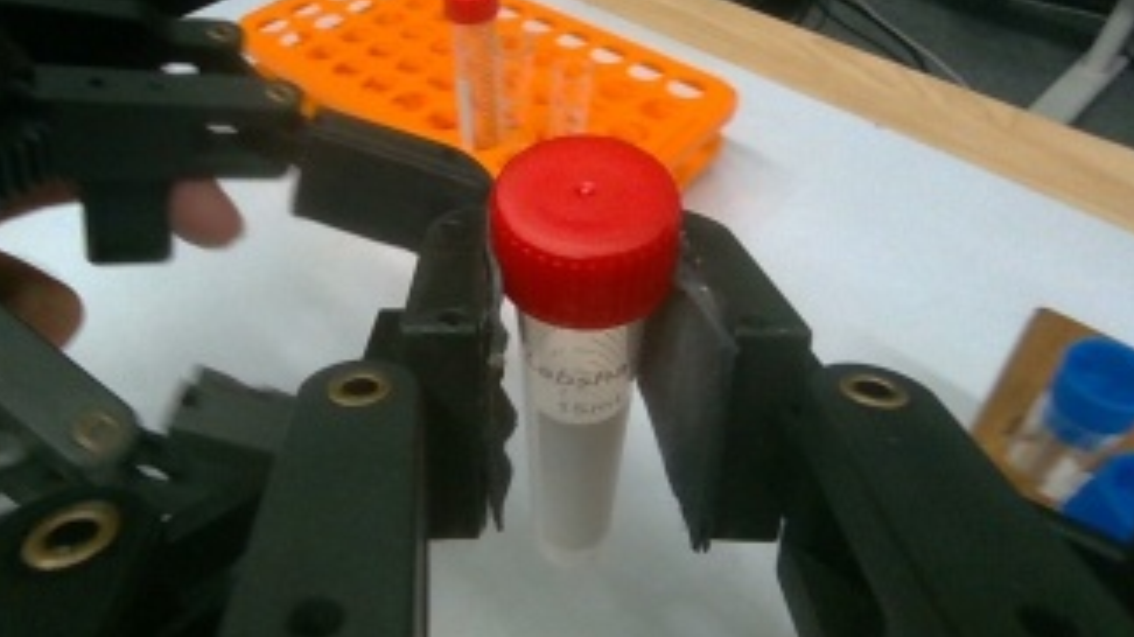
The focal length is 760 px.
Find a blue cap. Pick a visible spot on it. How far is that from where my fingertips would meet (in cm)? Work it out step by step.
Where the fingertips would meet: at (555, 274), depth ≈ 11.2 cm
Blue cap: at (1107, 393), depth ≈ 14.2 cm
Ahead = object depth - fingertip depth = 14.2 - 11.2 = 3.0 cm
Right of the fingertips ≈ 10.6 cm
Down from the fingertips ≈ 2.4 cm
Straight-line distance = sqrt(ahead^2 + right^2 + down^2) = sqrt(3.0^2 + 10.6^2 + 2.4^2) = 11.3 cm
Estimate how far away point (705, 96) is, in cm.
34.1
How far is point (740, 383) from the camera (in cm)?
7.2
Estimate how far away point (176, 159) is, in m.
0.15
